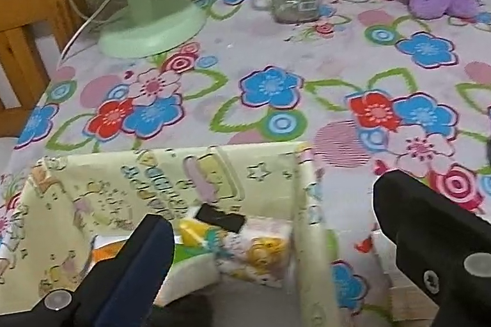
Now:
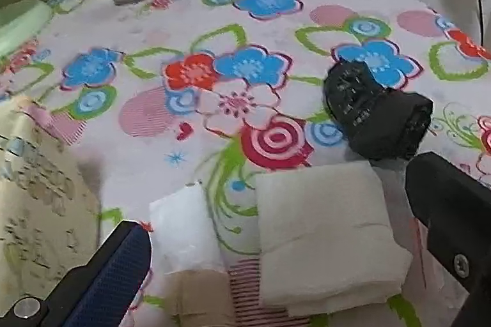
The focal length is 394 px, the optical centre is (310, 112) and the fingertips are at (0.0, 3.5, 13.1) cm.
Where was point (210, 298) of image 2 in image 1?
[428, 309]
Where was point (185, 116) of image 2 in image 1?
[378, 153]
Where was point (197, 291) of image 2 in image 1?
[419, 303]
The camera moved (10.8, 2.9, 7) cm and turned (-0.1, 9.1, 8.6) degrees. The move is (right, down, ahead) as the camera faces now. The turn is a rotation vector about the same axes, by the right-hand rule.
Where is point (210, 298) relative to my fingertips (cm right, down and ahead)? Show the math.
In image 1: (428, 309)
Lens distortion: too large to triangulate
Depth by eye ≈ 17.1 cm
Right of the camera ≈ -4.8 cm
Down from the camera ≈ 9.0 cm
From the fingertips = (right, down, depth) - fingertips = (-4.8, 9.0, 17.1) - (0.0, 3.5, 13.1) = (-4.8, 5.5, 4.0) cm
Between the fingers? no
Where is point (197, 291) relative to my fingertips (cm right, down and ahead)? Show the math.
In image 1: (419, 303)
Lens distortion: too large to triangulate
Depth by eye ≈ 17.3 cm
Right of the camera ≈ -5.6 cm
Down from the camera ≈ 8.7 cm
From the fingertips = (right, down, depth) - fingertips = (-5.6, 8.7, 17.3) - (0.0, 3.5, 13.1) = (-5.6, 5.2, 4.2) cm
Between the fingers? no
